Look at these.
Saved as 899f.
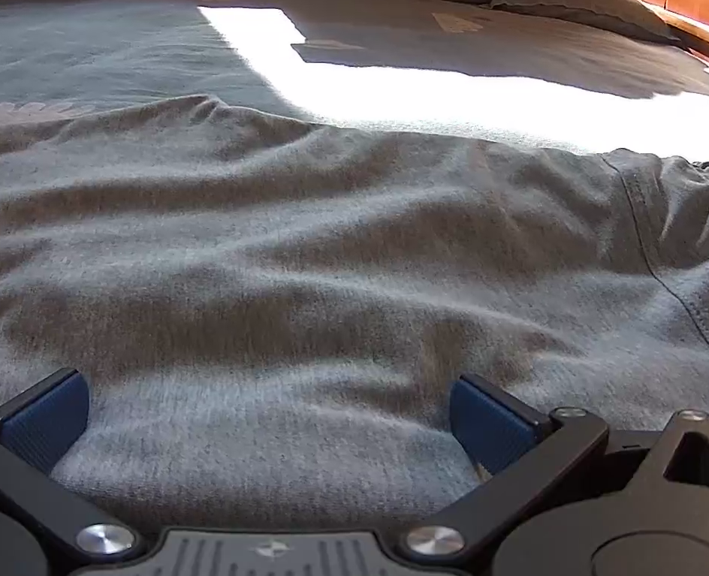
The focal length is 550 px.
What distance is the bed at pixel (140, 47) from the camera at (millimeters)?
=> 498
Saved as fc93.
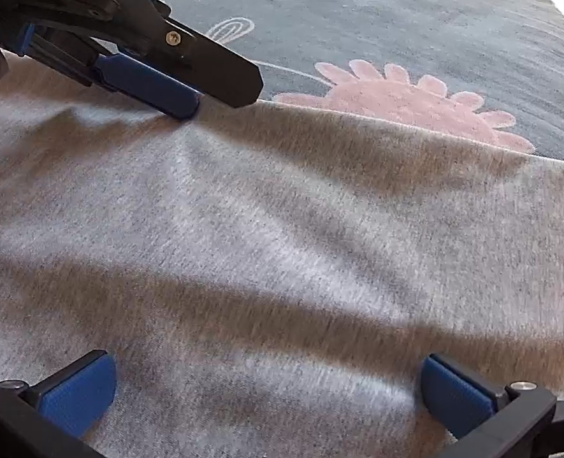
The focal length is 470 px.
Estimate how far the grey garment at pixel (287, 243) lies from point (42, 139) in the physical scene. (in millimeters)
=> 154
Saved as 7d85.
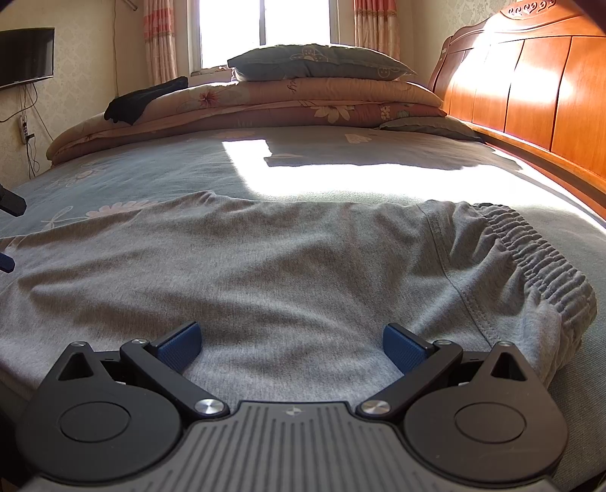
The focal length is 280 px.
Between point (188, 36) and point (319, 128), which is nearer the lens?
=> point (319, 128)
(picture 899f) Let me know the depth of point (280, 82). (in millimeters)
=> 413
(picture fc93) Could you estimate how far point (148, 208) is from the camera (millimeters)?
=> 199
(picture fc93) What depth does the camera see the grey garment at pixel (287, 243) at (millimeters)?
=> 186
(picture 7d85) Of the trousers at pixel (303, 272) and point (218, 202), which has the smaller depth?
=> trousers at pixel (303, 272)
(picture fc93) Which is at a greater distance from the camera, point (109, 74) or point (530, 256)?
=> point (109, 74)
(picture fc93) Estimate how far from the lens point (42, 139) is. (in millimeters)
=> 236
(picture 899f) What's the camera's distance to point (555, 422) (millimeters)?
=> 95
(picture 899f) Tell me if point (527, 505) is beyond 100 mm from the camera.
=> no
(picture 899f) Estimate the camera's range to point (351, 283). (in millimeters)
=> 194
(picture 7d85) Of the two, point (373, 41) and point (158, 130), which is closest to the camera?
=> point (158, 130)
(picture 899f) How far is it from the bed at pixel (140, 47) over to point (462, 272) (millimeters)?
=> 448
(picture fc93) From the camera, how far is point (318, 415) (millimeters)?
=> 139
